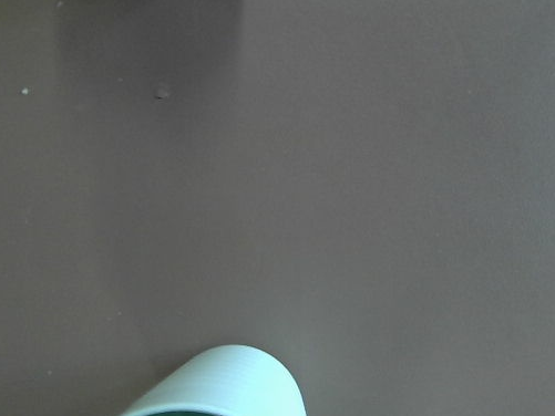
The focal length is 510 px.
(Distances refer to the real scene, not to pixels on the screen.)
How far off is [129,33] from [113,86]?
23 mm

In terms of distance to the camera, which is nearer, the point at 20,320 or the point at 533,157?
the point at 533,157

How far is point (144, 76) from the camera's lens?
0.217 meters

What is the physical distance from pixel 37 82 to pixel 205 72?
72 mm

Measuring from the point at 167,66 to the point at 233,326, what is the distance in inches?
4.47

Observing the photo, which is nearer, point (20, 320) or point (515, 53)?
point (515, 53)

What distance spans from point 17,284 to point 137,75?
0.344 feet

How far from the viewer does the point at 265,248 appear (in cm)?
21.7

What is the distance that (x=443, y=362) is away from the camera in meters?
0.214

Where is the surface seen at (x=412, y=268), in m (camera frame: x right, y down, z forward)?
(0.056, 0.025, 0.213)

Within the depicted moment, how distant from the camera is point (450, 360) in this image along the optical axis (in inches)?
8.41

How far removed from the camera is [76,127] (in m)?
0.220

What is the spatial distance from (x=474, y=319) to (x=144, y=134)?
159mm

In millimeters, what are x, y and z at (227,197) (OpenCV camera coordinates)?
(-21, -4, 217)

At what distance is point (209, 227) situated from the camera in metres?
0.218

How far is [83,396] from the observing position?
227 mm

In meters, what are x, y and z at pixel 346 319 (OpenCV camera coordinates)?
(0.029, 0.047, 0.216)

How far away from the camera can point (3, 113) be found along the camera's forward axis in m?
0.222

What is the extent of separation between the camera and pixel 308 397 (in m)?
0.219

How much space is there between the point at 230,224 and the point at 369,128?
70mm
